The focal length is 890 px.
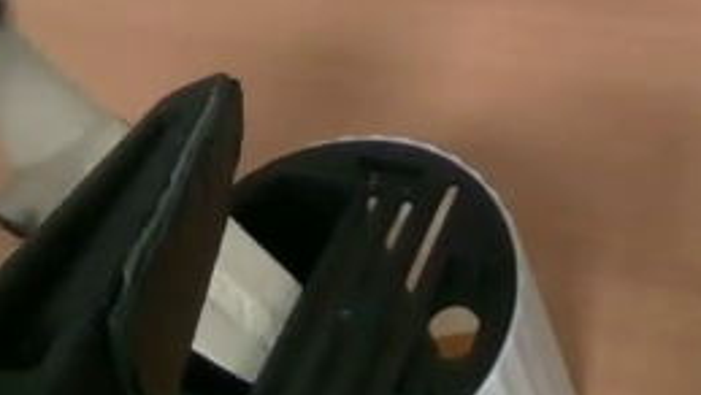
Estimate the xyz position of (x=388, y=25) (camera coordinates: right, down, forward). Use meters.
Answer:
(0.034, -0.149, 0.759)

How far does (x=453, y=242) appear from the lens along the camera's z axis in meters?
0.343

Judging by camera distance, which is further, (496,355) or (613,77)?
(613,77)

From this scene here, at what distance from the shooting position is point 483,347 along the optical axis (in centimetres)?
31.4

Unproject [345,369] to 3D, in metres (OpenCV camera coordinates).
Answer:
(0.000, 0.060, 0.325)

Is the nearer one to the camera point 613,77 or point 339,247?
point 339,247

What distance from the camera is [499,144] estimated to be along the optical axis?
0.643 m

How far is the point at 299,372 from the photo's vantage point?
12.87 inches

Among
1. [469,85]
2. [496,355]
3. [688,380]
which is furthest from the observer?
[469,85]

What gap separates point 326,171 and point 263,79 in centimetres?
39.7

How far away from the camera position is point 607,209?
1.889 ft

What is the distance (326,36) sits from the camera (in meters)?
0.775

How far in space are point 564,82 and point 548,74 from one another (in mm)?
17

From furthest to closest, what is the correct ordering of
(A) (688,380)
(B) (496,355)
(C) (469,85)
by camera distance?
(C) (469,85) > (A) (688,380) > (B) (496,355)

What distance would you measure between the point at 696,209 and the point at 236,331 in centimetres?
34.6

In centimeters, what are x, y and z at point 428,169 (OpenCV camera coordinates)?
(3.3, -1.2, 36.4)

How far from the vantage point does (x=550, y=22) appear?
2.304 ft

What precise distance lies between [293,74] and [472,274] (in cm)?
45.6

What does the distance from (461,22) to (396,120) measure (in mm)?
116

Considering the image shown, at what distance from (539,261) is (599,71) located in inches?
6.90

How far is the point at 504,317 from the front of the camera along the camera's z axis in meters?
0.317

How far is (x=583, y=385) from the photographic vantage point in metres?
0.510
